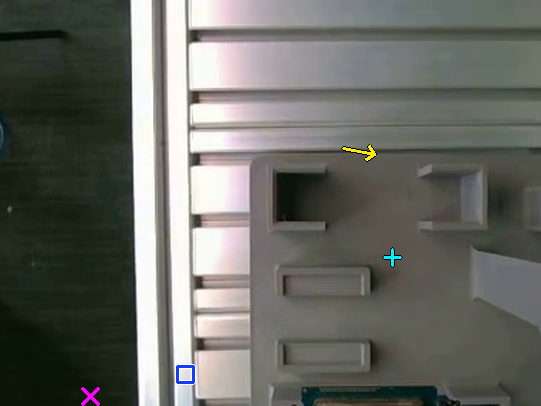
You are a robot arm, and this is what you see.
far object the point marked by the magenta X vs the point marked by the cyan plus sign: point marked by the magenta X
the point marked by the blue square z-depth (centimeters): 36.9
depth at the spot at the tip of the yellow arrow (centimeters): 36.2
